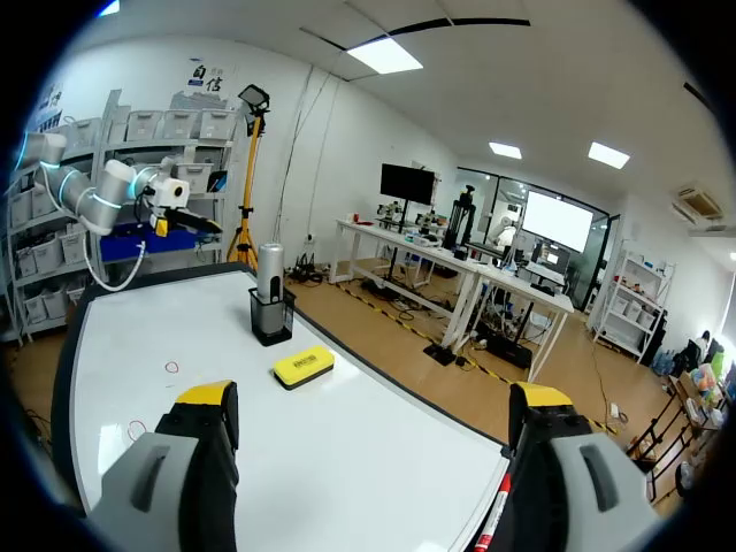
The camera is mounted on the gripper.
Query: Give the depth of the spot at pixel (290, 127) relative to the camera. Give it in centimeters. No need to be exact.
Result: 220
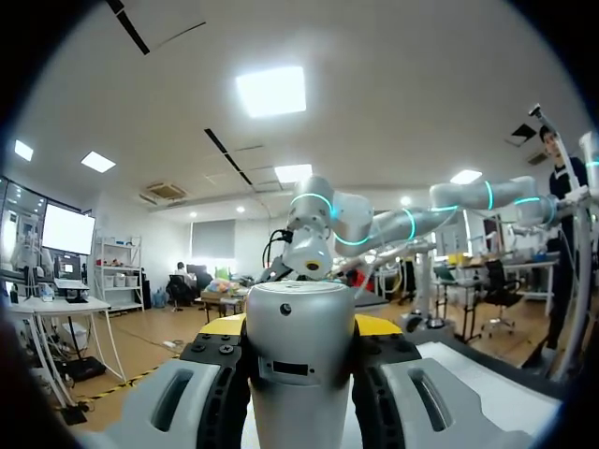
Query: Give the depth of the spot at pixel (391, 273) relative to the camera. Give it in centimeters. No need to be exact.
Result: 421
